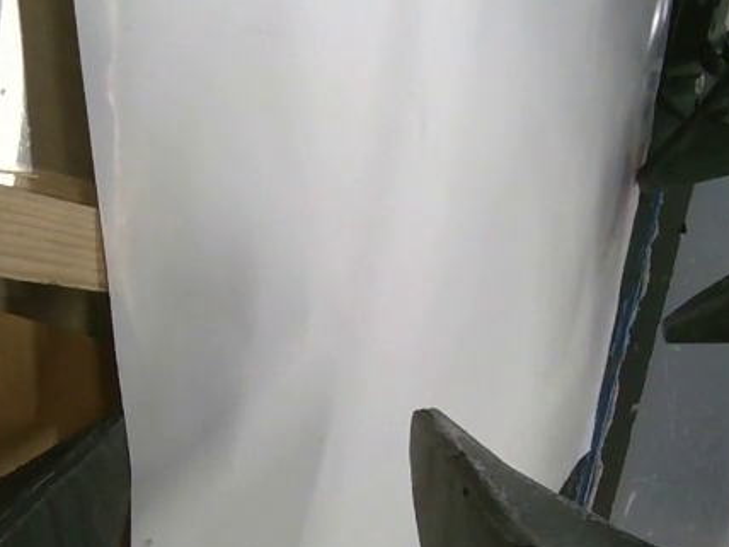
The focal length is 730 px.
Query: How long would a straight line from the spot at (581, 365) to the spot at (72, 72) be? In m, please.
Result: roughly 0.293 m
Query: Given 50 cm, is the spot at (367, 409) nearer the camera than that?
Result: yes
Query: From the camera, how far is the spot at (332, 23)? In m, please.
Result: roughly 0.186 m
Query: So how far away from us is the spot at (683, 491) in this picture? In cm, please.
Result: roughly 57.3 cm
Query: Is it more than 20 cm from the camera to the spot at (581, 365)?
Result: yes
